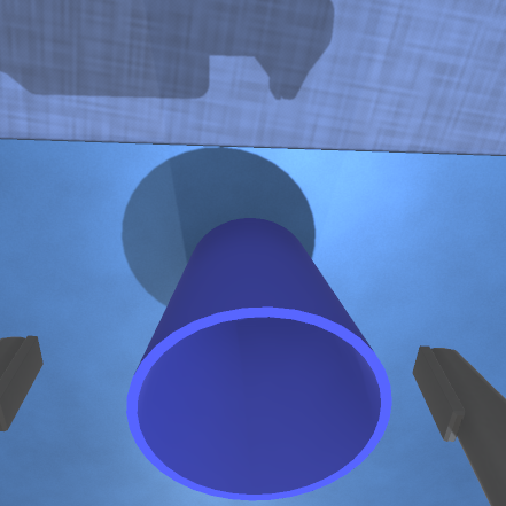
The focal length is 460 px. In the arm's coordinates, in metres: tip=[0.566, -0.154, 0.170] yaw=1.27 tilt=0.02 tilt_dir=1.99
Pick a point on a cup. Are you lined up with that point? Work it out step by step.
Cup: at (256, 373)
Spot straight below the gripper: (229, 164)
Offset right in the image ≈ 0.012 m
Offset up in the image ≈ -0.076 m
Image right, in the arm's axes = (cos(yaw), sin(yaw)) = (cos(1.27), sin(1.27)) = (0.296, 0.955)
Image up, in the arm's axes = (-sin(yaw), cos(yaw)) = (-0.955, 0.296)
Move = offset right × image right + offset up × image up = 0.012 × (0.296, 0.955) + (-0.076) × (-0.955, 0.296) = (0.076, -0.011) m
Goal = tip + move = (0.566, -0.154) + (0.076, -0.011) = (0.642, -0.165) m
Length of the move = √(0.076² + (-0.011)²) = 0.077 m
Lined up (within 0.02 m)? 0.077 ≥ 0.02, so no
